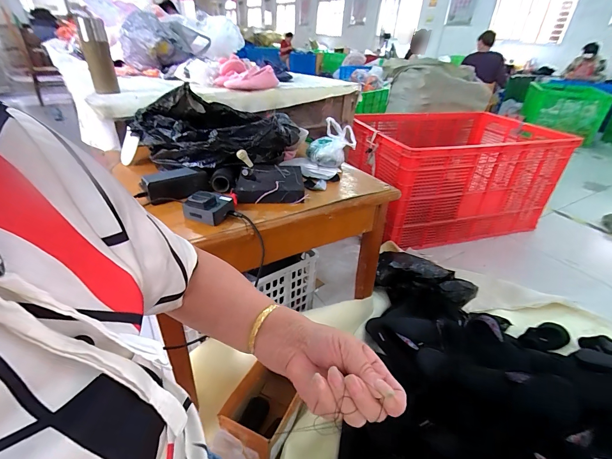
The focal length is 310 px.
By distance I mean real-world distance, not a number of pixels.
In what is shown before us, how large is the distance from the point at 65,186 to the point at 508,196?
5.829 ft

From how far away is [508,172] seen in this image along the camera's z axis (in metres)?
1.461

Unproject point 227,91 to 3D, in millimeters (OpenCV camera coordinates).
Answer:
(-282, -497, 1127)

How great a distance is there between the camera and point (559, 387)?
2.051 feet

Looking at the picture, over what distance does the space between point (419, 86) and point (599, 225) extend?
4.431 ft

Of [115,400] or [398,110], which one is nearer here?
[115,400]

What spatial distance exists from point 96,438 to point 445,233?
1630 mm

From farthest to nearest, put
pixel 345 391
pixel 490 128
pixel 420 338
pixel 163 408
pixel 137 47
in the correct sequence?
1. pixel 490 128
2. pixel 137 47
3. pixel 420 338
4. pixel 345 391
5. pixel 163 408

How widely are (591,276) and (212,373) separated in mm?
1771

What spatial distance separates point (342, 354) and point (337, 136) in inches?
27.81

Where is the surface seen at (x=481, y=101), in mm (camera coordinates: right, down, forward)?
(1168, -850, 2072)

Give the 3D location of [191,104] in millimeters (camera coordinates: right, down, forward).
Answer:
(-373, -407, 1017)

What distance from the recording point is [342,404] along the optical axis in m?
0.275

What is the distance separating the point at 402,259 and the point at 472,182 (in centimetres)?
57.0

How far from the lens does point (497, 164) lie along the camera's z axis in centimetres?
141.0

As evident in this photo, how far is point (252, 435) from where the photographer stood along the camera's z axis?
0.680m

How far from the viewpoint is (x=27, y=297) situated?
16.6 cm

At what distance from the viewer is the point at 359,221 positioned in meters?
0.760

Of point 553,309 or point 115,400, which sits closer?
point 115,400

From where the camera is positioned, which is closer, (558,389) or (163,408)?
(163,408)

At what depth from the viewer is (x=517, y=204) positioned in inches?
62.52

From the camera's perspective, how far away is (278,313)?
0.353m

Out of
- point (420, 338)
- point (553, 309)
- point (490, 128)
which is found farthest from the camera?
point (490, 128)
